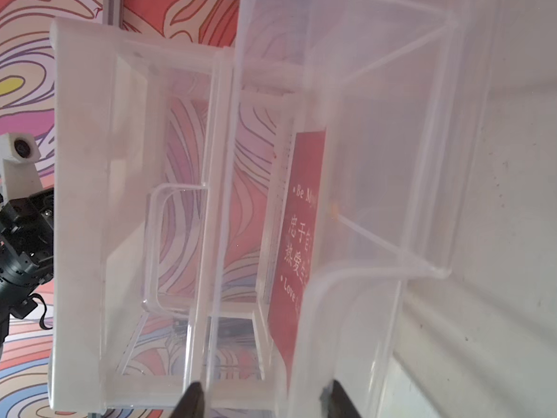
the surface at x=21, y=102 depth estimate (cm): 61.7
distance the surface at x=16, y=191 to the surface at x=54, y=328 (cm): 20.7
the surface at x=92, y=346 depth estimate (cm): 19.8
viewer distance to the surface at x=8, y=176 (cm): 32.2
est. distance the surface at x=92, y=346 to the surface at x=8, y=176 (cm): 23.3
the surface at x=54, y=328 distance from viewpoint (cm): 19.2
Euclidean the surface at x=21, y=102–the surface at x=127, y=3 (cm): 27.9
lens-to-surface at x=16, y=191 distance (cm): 32.4
